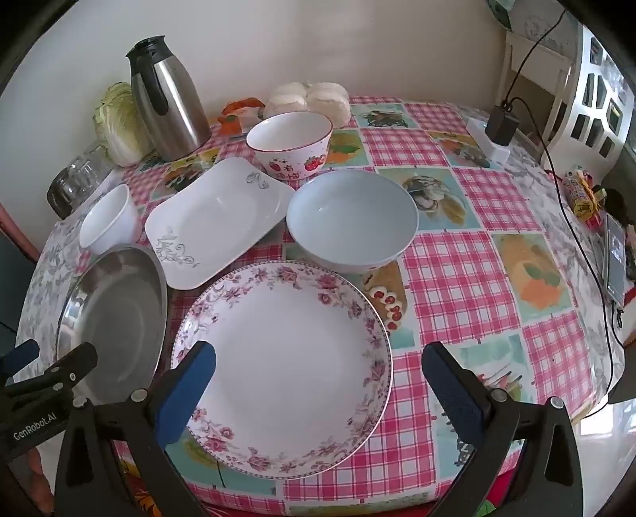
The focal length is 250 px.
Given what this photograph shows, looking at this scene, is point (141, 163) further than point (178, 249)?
Yes

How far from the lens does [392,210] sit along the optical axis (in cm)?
21.9

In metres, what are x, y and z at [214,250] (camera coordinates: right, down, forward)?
(-0.114, -0.026, 0.254)

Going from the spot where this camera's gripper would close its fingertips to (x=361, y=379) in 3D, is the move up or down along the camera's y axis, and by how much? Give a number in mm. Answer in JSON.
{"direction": "down", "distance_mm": 46}

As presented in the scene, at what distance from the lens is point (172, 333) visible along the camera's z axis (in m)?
0.22

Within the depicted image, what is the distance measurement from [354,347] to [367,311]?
3.2 cm

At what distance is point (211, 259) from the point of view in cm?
24.7

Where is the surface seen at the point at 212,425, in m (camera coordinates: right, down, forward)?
(-0.085, 0.124, 0.158)

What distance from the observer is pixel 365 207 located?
234 millimetres

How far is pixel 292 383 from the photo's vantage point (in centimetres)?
18.3

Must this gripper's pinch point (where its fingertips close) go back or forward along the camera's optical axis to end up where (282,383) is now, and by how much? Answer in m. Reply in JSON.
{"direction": "forward", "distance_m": 0.054}

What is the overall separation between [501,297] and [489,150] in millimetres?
289

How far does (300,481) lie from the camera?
0.14m

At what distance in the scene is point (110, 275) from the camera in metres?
0.25

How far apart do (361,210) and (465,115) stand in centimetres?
46.6

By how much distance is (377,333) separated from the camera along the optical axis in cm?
17.7

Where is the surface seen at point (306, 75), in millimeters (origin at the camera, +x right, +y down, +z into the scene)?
(-24, -463, 432)

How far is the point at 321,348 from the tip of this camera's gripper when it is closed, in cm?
7.1

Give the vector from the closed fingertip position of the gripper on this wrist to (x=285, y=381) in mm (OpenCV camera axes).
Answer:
(-27, 51, 55)

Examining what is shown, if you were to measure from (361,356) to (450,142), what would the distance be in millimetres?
390

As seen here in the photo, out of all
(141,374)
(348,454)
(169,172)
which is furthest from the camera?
(169,172)

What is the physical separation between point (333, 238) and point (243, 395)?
0.533 ft

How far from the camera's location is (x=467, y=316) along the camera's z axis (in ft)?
0.65

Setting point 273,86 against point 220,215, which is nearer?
point 220,215

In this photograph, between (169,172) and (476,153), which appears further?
(169,172)

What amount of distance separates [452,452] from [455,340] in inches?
4.05

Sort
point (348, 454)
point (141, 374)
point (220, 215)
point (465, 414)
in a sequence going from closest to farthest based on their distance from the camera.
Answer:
point (465, 414) → point (348, 454) → point (141, 374) → point (220, 215)
